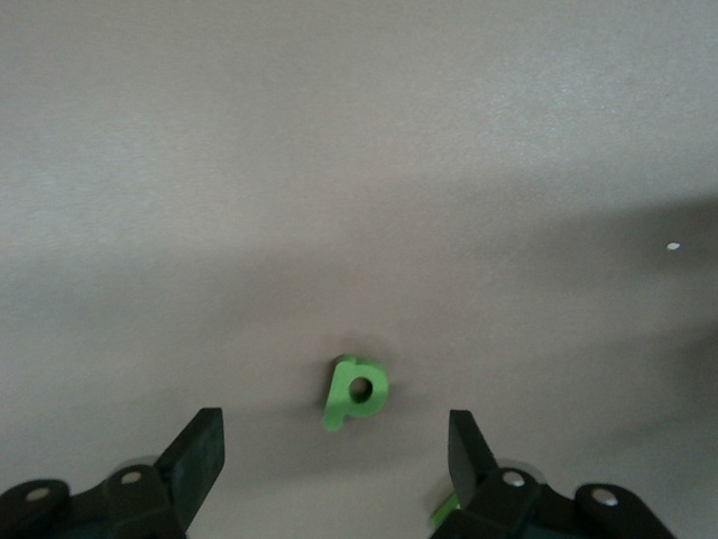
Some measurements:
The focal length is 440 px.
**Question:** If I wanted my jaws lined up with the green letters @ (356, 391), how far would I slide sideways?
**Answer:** Right by 0.7 cm.

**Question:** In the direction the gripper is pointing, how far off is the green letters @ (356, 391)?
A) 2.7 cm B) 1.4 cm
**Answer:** A)

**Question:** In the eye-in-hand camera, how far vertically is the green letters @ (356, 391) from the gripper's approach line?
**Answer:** Up by 0.9 cm.

